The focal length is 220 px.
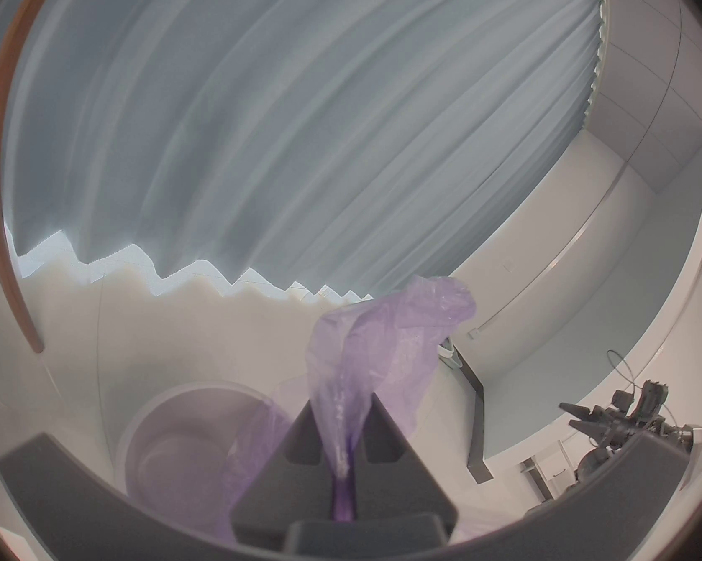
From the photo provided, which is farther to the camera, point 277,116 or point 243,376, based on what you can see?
point 243,376

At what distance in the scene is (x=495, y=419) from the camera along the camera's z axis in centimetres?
111.8

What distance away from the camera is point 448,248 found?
1.429m

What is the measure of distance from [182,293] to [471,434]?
167.6cm

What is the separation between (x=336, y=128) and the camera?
17.48 inches

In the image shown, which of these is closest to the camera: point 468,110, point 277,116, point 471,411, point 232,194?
point 277,116

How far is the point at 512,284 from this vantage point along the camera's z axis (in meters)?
1.779

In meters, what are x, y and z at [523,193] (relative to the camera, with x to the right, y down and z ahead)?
(1.556, -0.745, 1.560)

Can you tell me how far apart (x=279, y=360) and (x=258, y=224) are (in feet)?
1.308

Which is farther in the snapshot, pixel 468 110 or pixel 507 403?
pixel 507 403

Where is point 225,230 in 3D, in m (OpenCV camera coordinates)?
(-0.353, -0.138, 0.545)

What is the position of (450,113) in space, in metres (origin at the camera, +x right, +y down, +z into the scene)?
(0.316, -0.507, 0.526)

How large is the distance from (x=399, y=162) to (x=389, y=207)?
20.4 cm

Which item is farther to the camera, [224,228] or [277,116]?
[224,228]

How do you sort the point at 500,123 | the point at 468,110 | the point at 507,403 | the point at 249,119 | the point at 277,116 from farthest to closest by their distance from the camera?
the point at 507,403
the point at 500,123
the point at 468,110
the point at 277,116
the point at 249,119

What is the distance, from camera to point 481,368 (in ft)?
5.981

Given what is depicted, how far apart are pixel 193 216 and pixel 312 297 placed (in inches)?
25.66

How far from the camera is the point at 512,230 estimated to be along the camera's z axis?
5.895 ft

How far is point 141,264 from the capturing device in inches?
16.93

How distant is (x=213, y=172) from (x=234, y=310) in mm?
413

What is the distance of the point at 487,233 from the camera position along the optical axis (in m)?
1.728

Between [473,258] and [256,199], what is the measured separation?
206.4 centimetres

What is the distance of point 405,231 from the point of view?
0.987 m
